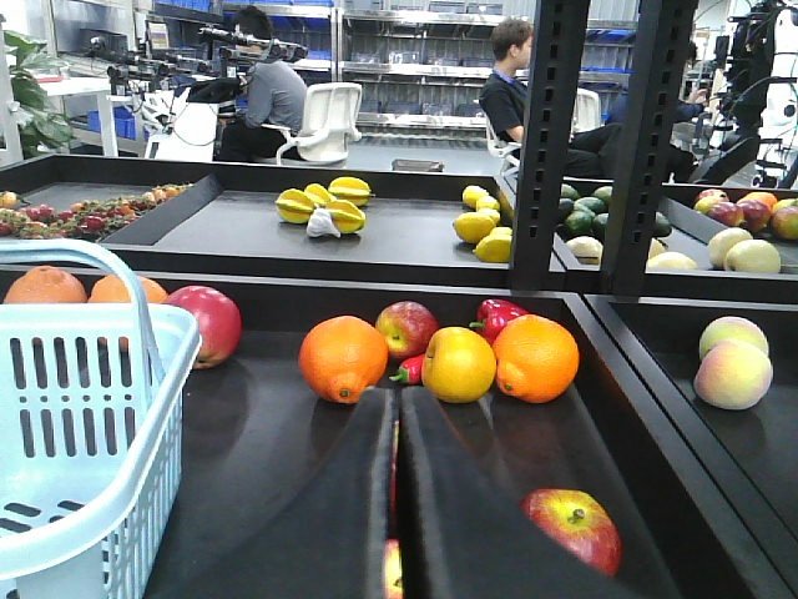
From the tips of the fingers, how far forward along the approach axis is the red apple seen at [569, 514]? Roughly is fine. roughly 9 inches
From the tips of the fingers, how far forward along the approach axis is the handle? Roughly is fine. roughly 9 inches
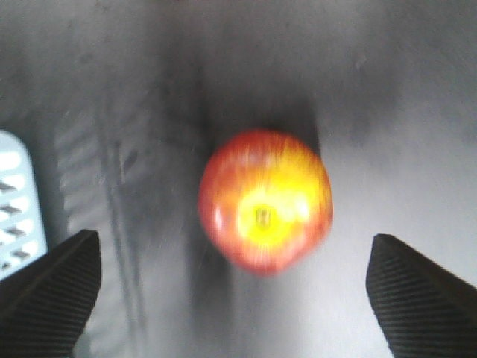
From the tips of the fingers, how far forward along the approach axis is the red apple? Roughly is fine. roughly 2 inches
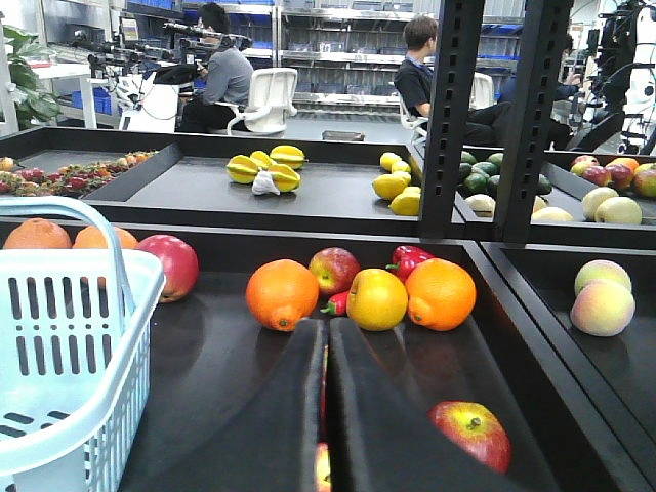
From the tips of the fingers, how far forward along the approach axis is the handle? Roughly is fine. roughly 9 inches
